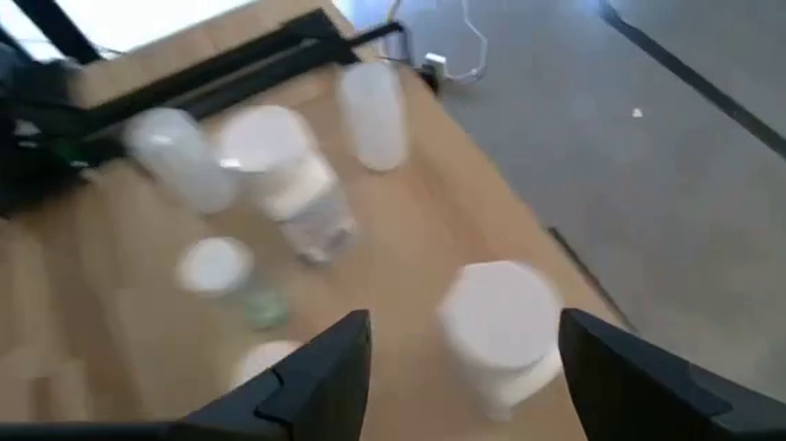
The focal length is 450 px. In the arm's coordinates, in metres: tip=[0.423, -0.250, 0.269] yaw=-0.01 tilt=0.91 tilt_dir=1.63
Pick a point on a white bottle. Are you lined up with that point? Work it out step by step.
White bottle: at (500, 333)
Going straight down, the gripper lands at: (472, 381)
Offset right in the picture ≈ 0.010 m
Offset up in the picture ≈ 0.013 m
Picture right, in the arm's axes = (cos(yaw), sin(yaw)) = (cos(-0.01), sin(-0.01)) = (1.000, -0.010)
Picture up, in the arm's axes = (-sin(yaw), cos(yaw)) = (0.010, 1.000)
Move = offset right × picture right + offset up × picture up = 0.010 × (1.000, -0.010) + 0.013 × (0.010, 1.000) = (0.010, 0.013) m
Goal = tip + move = (0.423, -0.250) + (0.010, 0.013) = (0.433, -0.237) m
Length of the move = √(0.010² + 0.013²) = 0.016 m
Lined up (within 0.02 m)? 0.016 < 0.02, so yes
